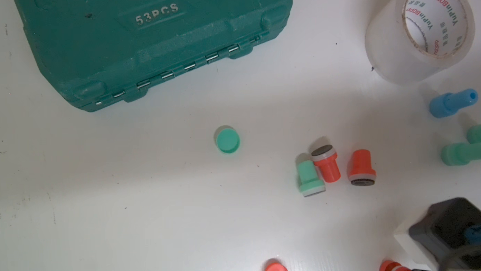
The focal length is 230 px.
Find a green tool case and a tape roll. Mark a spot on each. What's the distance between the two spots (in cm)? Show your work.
Green tool case: pixel (125, 25), depth ≈ 20.3 cm
Tape roll: pixel (420, 33), depth ≈ 29.4 cm
Gap across the image ≈ 33.8 cm
Depth gap = 29.4 - 20.3 = 9.1 cm
Distance = √(gap across the image² + depth gap²) = √(33.8² + 9.1²) = 35.0 cm
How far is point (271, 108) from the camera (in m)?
0.268
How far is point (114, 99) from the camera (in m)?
0.226
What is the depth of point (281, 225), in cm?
25.9
